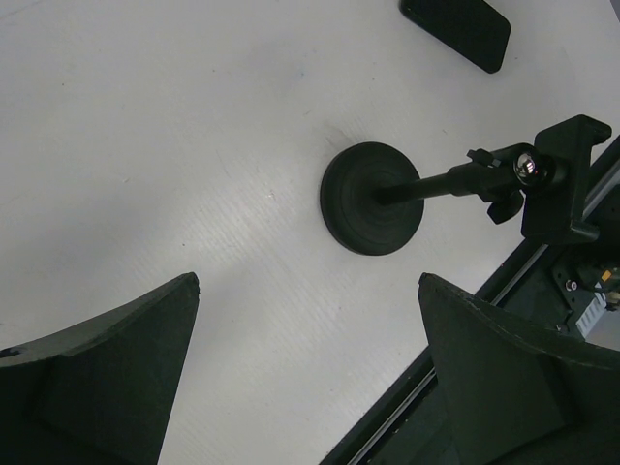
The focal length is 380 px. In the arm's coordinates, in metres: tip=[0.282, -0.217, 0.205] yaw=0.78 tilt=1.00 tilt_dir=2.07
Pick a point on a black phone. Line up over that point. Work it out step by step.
Black phone: at (468, 24)
Going straight down, the gripper lands at: (222, 271)
Offset right in the image ~ 0.271 m
Offset up in the image ~ 0.277 m
Image right, in the arm's axes = (cos(yaw), sin(yaw)) = (cos(0.78), sin(0.78)) = (0.711, 0.703)
Image up, in the arm's axes = (-sin(yaw), cos(yaw)) = (-0.703, 0.711)
Move = offset right * image right + offset up * image up = 0.271 * (0.711, 0.703) + 0.277 * (-0.703, 0.711) = (-0.002, 0.387) m
New position = tip + move = (0.282, -0.217) + (-0.002, 0.387) = (0.280, 0.170) m
Distance to move = sqrt((-0.002)**2 + 0.387**2) = 0.387 m
Lined up before the move (within 0.02 m)? 0.387 >= 0.02, so no
